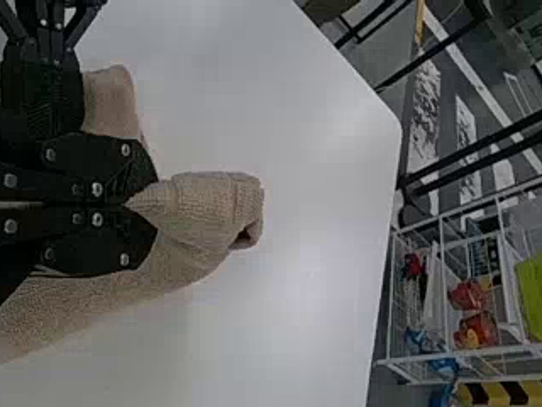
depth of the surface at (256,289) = 40.7 centimeters.
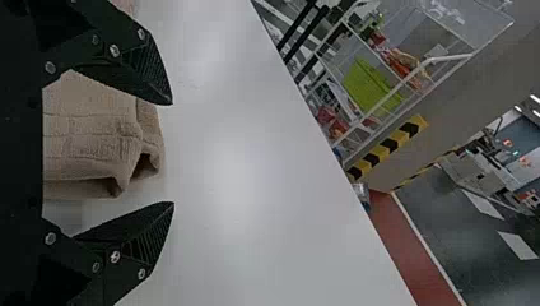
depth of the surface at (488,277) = 321.4 centimeters.
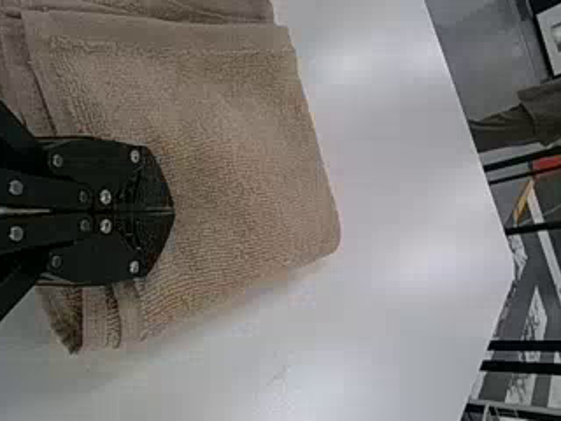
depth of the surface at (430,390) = 39.6 centimeters.
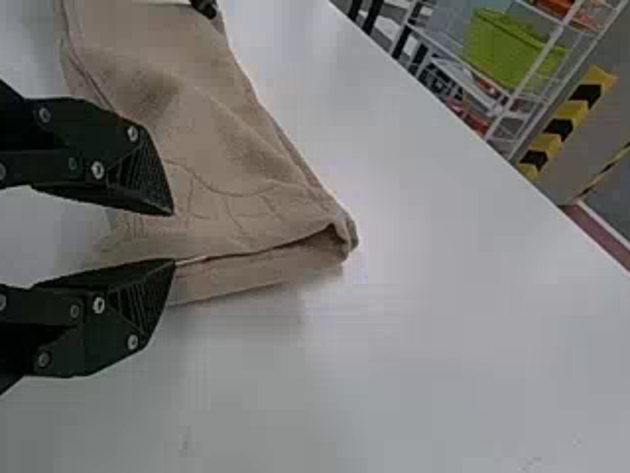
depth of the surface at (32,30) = 40.6 centimeters.
